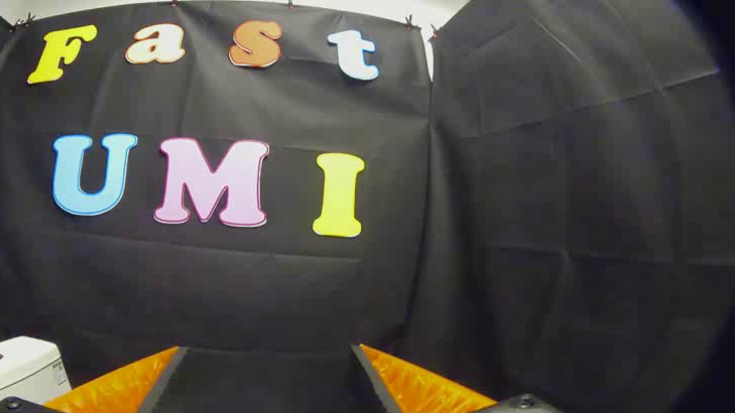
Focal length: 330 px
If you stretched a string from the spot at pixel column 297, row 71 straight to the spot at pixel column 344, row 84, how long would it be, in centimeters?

~17.2 centimeters.

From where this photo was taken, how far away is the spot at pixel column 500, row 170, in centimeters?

~83.8 centimeters.

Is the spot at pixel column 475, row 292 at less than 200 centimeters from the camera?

Yes.

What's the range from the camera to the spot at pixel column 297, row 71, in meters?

~1.026 meters.

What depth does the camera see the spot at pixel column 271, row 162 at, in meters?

~0.976 meters.

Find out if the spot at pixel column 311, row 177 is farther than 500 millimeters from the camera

Yes.

